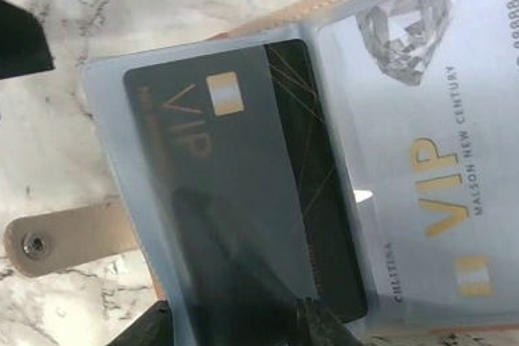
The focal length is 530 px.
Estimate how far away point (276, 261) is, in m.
0.15
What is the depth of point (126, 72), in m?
0.13
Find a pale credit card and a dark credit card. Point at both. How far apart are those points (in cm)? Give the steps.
Pale credit card: at (466, 138), depth ≈ 13.5 cm
Dark credit card: at (230, 122), depth ≈ 13.8 cm
Offset across the image ≈ 6.1 cm
Depth offset = 13.8 - 13.5 = 0.3 cm
Distance = sqrt(offset across the image^2 + depth offset^2) = sqrt(6.1^2 + 0.3^2) = 6.1 cm
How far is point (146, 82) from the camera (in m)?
0.13
